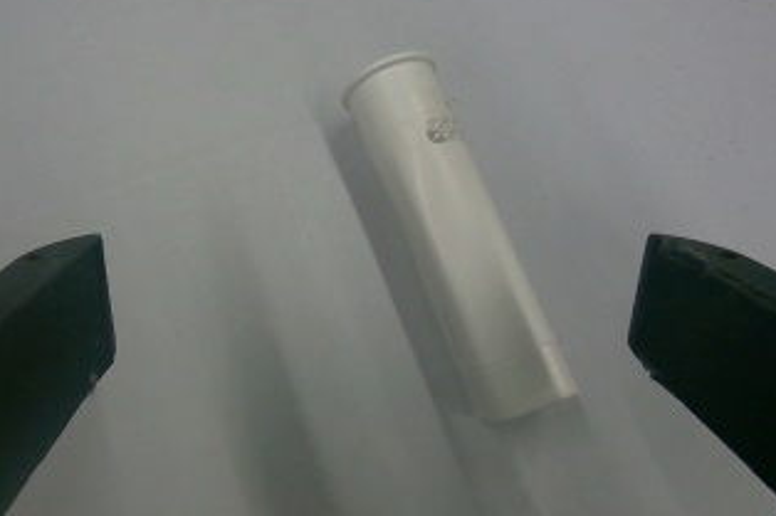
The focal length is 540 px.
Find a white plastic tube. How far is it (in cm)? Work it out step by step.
Location: (478, 287)
Edges: (382, 63), (531, 410)
Apparent size = sqrt((531 - 382)^2 + (410 - 63)^2) = 378 px
Physical size ≈ 8.7 cm
Distance = focal length * physical size / apparent size = 540 * 8.7 / 378 = 12.4 cm
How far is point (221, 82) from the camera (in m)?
0.162
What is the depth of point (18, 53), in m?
0.166
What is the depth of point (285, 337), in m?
0.138
